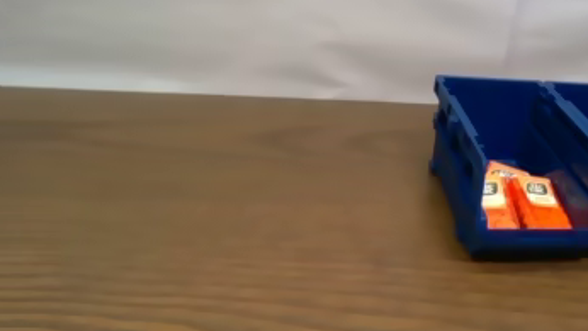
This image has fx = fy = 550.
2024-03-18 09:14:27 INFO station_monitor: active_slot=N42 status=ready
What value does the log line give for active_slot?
The active_slot value is N42.
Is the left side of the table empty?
Yes, the left side of the table is empty.
Report the depth value at the orange candies at x=525, y=201. Report lengths in millimeters. Tell me briefly.
Estimated at 389 millimeters.
Looking at this photo, what's the depth of the spot at x=197, y=257 (millimeters)? Tell me briefly.
Its depth is about 379 millimeters.
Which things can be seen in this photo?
A brown wood-grain table, a blue plastic bin, orange packs with pale labels and a whitish backdrop are in view.
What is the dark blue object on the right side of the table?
It is a plastic bin.
